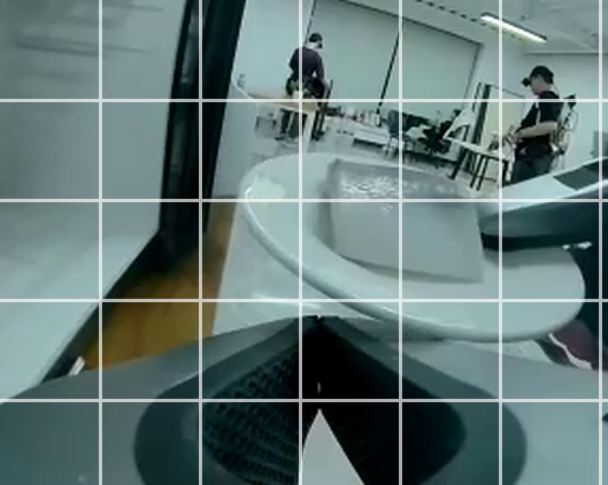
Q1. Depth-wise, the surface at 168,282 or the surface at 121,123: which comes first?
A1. It looks like the surface at 121,123 is nearer.

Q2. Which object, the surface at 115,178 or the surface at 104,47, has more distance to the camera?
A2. The more distant is the surface at 115,178.

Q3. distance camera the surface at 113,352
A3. Maybe 280 mm.

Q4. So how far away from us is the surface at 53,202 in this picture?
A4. 327 mm from the camera.

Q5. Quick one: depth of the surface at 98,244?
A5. Maybe 320 mm.

